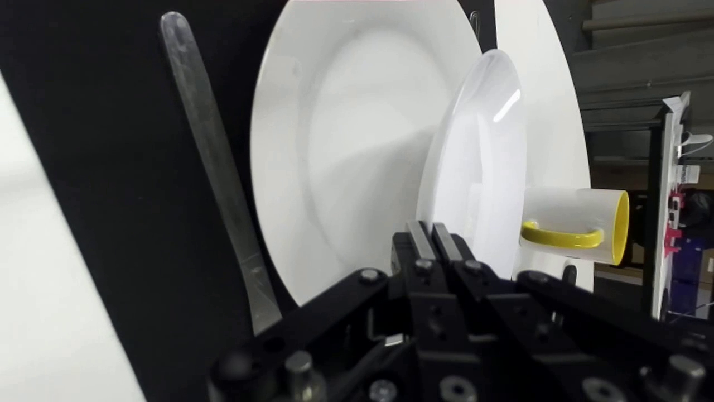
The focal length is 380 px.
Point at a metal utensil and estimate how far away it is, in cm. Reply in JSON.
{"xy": [179, 42], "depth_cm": 16.1}
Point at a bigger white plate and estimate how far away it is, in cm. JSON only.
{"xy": [368, 60], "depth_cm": 23.3}
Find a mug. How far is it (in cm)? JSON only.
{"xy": [576, 218], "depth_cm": 41.2}
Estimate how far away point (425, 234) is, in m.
0.160
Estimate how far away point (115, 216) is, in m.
0.153
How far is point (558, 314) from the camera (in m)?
0.118
